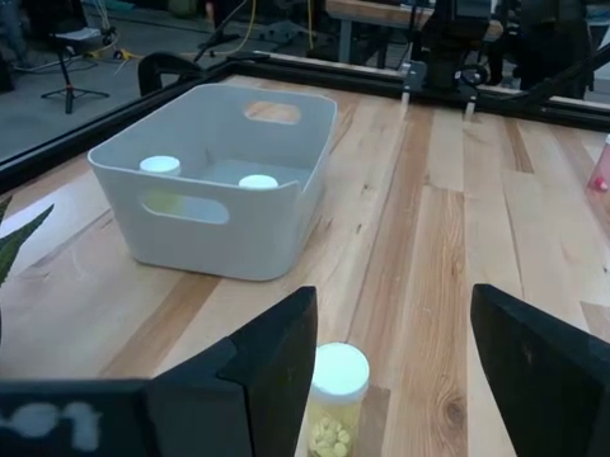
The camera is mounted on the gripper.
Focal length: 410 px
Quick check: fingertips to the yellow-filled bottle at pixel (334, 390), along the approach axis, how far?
1.8 in

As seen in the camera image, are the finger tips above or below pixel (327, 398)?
above

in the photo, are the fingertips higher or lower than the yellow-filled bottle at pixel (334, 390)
higher

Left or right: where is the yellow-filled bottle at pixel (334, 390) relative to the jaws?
left

